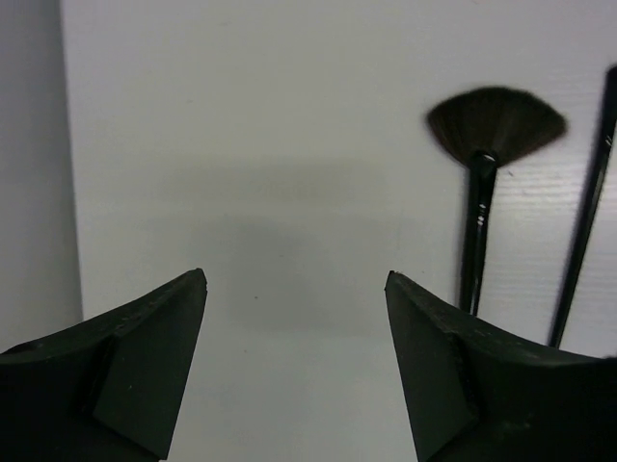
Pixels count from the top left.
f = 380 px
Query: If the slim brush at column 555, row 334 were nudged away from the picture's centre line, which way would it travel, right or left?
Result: right
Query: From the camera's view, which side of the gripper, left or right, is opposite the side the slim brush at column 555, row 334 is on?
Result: left
